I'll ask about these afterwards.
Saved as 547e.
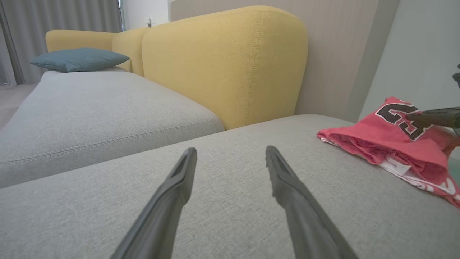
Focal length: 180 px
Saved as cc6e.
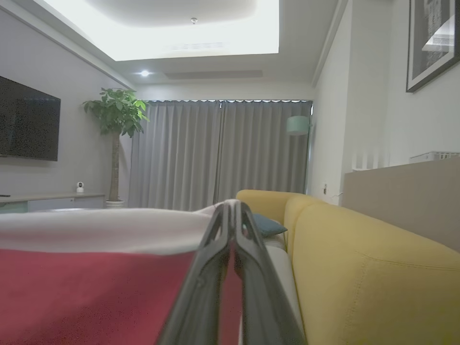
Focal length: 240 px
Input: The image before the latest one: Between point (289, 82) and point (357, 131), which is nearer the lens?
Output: Should be point (357, 131).
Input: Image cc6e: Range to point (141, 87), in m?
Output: 4.264 m, roughly.
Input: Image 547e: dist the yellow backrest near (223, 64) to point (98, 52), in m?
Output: About 1.291 m.
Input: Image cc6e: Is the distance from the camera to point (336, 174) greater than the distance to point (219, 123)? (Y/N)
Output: N.
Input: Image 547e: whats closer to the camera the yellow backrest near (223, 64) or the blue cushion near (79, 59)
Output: The yellow backrest is closer.
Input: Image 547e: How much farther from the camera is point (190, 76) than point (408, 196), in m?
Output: Point (190, 76) sits 0.551 m further back.
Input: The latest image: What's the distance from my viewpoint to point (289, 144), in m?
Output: Roughly 3.765 m.
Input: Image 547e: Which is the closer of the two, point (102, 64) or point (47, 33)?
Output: Point (102, 64) sits closer.
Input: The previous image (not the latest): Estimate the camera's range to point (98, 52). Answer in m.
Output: I'd estimate 1.305 m.
